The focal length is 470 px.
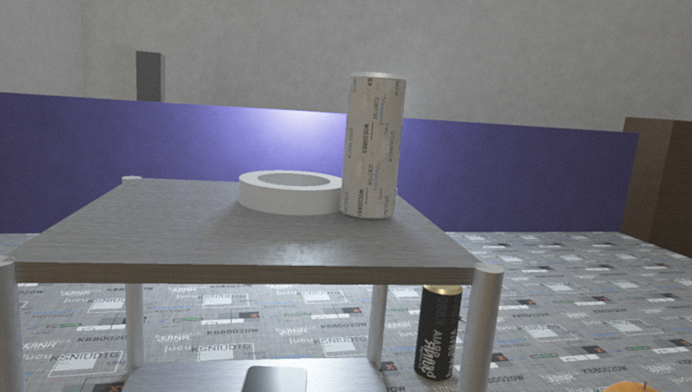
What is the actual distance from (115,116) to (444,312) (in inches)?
35.58

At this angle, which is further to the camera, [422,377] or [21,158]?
[21,158]

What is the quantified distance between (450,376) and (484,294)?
1.187ft

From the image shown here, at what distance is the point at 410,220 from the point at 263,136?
2.684 ft

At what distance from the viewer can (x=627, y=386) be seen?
526 mm

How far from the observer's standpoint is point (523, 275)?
1.07 m

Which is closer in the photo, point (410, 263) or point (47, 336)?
point (410, 263)

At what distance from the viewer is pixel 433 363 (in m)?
0.62

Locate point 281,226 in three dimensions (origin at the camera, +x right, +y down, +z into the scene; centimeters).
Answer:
(-5.5, 2.6, 39.8)

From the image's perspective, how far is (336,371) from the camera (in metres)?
0.62

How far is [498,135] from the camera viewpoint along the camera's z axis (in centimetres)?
136.8

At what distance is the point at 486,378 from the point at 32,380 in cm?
55.2

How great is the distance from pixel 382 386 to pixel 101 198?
39.6 cm

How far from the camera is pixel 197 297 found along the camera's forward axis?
2.756 ft

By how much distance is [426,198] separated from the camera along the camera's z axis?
1.35m

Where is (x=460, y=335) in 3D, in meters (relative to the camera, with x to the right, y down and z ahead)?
(0.189, 0.229, 0.772)

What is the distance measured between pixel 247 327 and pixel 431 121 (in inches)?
31.54

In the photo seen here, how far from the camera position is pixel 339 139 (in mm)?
1253

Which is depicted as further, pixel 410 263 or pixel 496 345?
pixel 496 345

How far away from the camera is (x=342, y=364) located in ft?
2.09

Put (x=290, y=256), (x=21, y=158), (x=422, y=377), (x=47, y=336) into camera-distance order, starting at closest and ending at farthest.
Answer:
1. (x=290, y=256)
2. (x=422, y=377)
3. (x=47, y=336)
4. (x=21, y=158)

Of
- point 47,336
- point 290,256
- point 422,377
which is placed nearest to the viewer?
point 290,256

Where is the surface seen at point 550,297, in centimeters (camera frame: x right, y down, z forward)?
(41.8, 20.8, 95.7)
